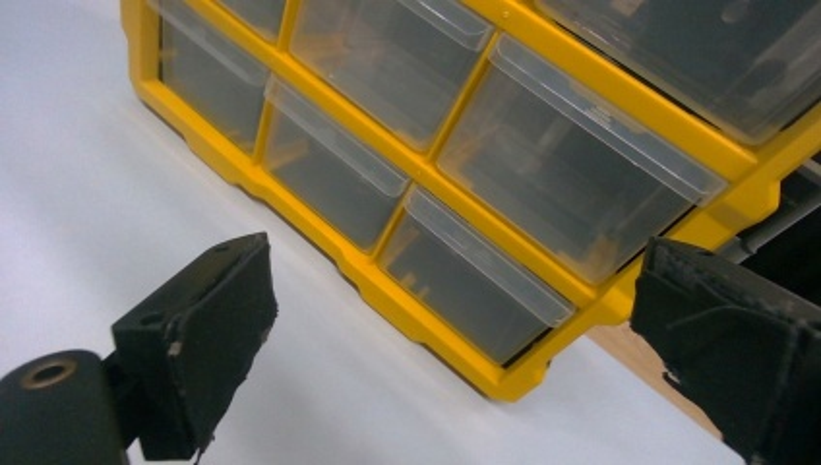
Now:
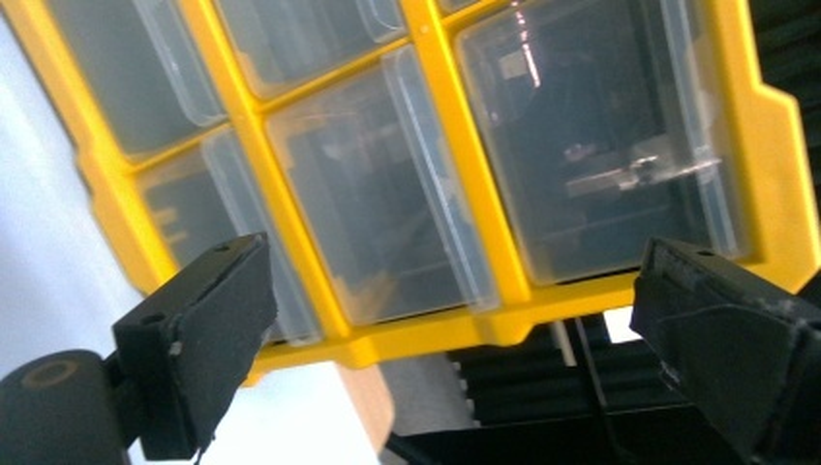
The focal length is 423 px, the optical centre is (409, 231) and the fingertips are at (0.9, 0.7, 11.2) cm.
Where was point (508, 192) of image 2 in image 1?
[666, 84]
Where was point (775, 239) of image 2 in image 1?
out of view
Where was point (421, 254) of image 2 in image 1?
[625, 201]
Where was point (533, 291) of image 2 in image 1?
[757, 152]
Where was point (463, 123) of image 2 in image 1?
[584, 56]
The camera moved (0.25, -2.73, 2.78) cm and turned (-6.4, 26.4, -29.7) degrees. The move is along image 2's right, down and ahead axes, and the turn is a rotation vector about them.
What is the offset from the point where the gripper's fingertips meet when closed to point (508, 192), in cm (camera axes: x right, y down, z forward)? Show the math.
In image 1: (666, 84)
Lens distortion: small
Corrected for the turn = (666, 84) rotated by (6.4, -26.4, 29.7) degrees = (498, 143)
Shift in y = 143 - 192 = -49 px
Pixels from centre = 143 - 231 = -88 px
Depth = (focal length * move down - pixels from centre * move ahead) / shift = (423 * (-2.73) - (-88) * 2.78) / (-49) = (-1154.79 - (-244.64)) / (-49) = -910.15 / (-49) = 18.6 cm
Right of the camera = (x - centre x) * depth / focal length = (508 - 409) * 18.6 / 423 = 4.4 cm
Down from the camera = (y - centre y) * depth / focal length = (192 - 231) * 18.6 / 423 = -1.7 cm
From the fingertips = (right, down, depth) - fingertips = (4.4, -1.7, 18.6) - (0.9, 0.7, 11.2) = (3.5, -2.4, 7.4) cm
Would the fingertips close on that exact spot? no
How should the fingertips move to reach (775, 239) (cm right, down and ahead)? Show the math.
In image 1: out of view, so can't triangulate
Depth: about 14.5 cm
Right of the camera: about 12.7 cm
Down from the camera: about 0.3 cm
From the fingertips = (right, down, depth) - fingertips = (12.7, 0.3, 14.5) - (0.9, 0.7, 11.2) = (11.8, -0.4, 3.3) cm
Would the fingertips close on that exact spot? no
